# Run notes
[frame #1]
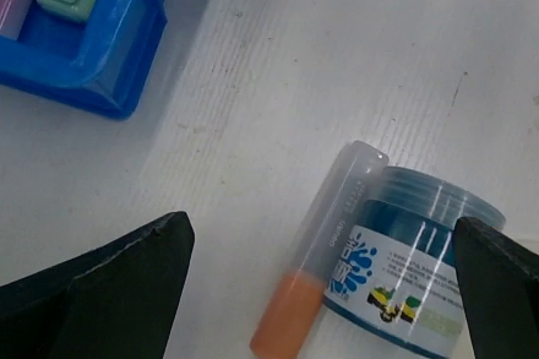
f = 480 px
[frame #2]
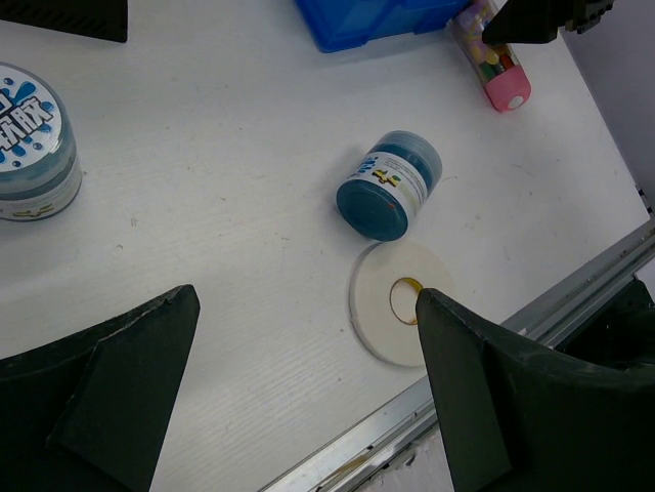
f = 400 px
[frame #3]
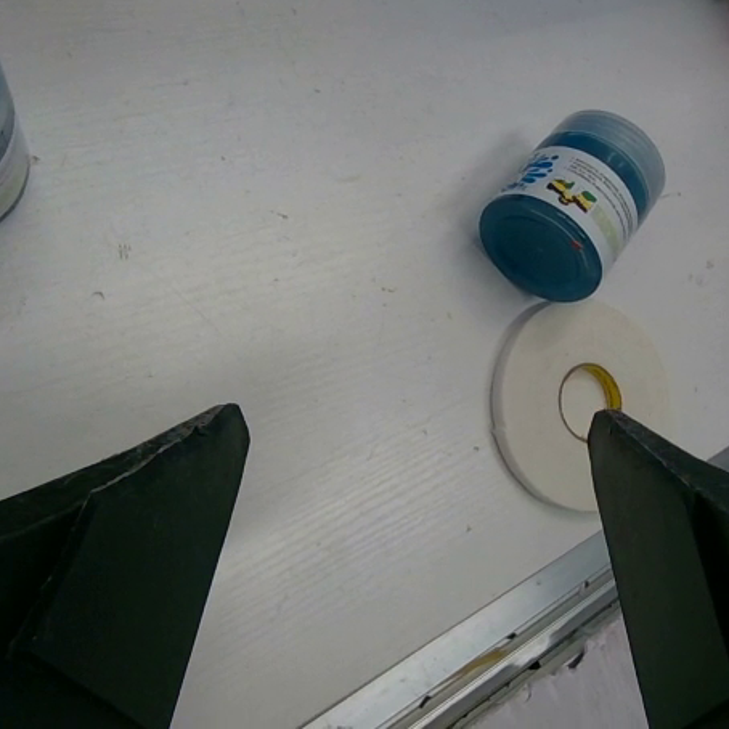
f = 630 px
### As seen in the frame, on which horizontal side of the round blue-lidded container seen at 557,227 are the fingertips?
left

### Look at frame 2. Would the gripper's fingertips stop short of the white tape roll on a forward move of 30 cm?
no

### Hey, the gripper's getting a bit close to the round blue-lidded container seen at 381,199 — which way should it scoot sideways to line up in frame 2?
right

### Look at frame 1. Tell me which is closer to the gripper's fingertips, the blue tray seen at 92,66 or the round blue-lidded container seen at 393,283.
the round blue-lidded container

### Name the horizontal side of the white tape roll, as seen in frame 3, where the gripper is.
left

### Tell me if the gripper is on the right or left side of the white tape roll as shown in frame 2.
left

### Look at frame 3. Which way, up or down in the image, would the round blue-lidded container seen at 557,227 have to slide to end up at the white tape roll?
down

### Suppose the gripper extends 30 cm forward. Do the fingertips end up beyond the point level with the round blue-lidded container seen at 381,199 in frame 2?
yes

